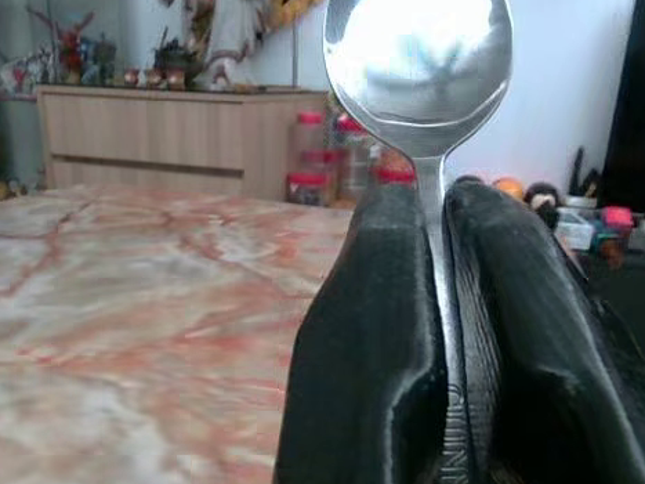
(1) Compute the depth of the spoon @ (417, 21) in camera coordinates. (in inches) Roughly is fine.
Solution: 4 inches or so.
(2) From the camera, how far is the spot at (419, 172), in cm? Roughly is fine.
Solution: 11 centimeters.
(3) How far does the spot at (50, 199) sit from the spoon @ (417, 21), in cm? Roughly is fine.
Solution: About 94 centimeters apart.
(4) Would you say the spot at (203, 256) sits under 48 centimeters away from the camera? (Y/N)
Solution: N.
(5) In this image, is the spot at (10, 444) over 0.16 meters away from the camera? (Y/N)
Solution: Y.
